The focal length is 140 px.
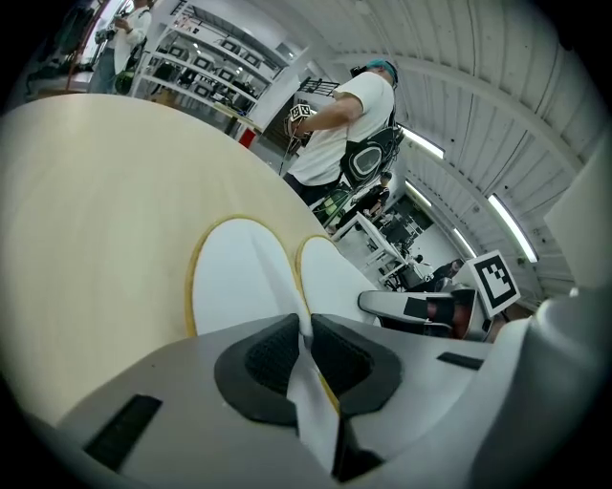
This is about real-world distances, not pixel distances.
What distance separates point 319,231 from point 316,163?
46.1cm

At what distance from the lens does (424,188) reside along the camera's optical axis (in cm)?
383.9

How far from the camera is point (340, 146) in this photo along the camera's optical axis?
62.8cm

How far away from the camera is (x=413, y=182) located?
404.4 cm

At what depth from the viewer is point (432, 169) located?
284.3cm

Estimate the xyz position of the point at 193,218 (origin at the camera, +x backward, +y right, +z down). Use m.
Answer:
(-0.158, -0.148, -0.033)

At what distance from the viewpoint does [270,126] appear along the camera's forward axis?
419.6 cm

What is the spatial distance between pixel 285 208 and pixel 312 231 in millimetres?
91

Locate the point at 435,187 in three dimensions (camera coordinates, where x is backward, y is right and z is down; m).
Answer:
(-3.354, 3.834, -1.697)

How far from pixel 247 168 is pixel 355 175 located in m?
0.543

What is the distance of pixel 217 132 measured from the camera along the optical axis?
396mm

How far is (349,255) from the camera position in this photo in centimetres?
277.2

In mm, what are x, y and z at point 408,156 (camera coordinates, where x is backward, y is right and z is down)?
(-3355, 2956, -2586)

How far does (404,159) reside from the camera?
3656mm

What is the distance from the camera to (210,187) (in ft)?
0.706
